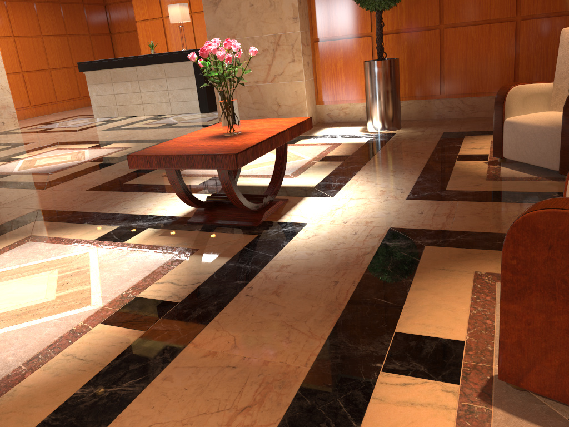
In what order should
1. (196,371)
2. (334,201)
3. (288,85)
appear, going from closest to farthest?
(196,371) < (334,201) < (288,85)

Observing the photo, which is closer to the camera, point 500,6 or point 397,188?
point 397,188

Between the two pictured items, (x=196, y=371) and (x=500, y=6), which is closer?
(x=196, y=371)

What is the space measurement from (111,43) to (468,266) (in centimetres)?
1411

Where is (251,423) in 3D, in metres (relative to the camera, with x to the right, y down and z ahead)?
(-0.10, 0.67, 1.44)

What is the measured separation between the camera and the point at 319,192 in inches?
142

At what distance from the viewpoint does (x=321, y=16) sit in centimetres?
620

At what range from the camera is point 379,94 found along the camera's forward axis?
17.9 feet

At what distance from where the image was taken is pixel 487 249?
2.40 meters

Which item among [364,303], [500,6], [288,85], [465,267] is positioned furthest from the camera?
[288,85]

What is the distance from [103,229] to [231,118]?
1138 mm

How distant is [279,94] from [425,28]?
1942 mm

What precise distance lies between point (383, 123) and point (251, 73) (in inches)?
76.9

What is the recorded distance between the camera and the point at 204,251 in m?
2.74

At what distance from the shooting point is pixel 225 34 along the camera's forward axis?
253 inches

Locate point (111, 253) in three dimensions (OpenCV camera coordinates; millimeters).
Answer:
(-1001, 347, 2846)

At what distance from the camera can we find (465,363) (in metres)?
1.60

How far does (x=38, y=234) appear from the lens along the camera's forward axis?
3.33 metres

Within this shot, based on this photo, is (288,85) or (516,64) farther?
(288,85)

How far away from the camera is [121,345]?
6.27 ft

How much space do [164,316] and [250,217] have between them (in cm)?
115

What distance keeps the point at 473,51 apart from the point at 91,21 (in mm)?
11234

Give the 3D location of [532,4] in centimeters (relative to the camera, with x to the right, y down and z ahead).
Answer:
(266, -203, 528)
